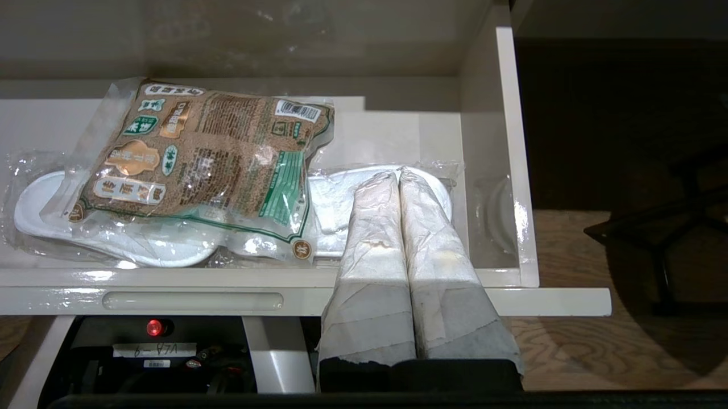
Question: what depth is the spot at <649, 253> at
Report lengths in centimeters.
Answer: Roughly 85.6 cm

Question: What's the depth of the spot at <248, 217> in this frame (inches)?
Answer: Roughly 15.5 in

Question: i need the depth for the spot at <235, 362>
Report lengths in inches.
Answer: Roughly 22.1 in

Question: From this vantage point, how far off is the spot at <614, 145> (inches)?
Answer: Roughly 35.7 in

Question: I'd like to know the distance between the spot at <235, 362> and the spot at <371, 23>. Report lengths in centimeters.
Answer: Roughly 51.1 cm

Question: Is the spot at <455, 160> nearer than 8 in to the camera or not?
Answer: No

